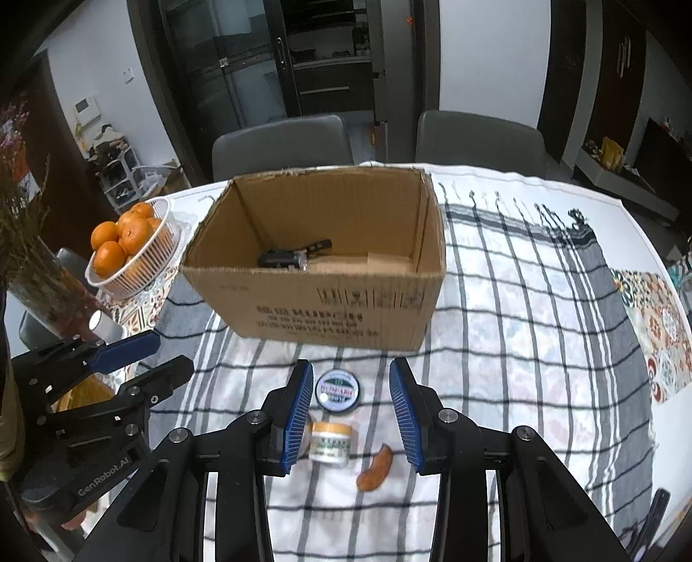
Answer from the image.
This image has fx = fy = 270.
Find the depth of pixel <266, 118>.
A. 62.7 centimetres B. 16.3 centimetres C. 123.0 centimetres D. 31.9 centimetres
C
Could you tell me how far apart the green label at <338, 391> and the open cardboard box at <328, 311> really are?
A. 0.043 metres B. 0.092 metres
B
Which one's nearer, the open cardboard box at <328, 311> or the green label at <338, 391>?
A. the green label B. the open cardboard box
B
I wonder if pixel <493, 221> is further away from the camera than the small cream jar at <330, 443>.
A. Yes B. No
A
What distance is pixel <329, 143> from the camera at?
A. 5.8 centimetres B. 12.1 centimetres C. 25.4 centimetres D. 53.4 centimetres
D
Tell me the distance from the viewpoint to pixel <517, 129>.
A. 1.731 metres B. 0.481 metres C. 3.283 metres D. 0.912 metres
B
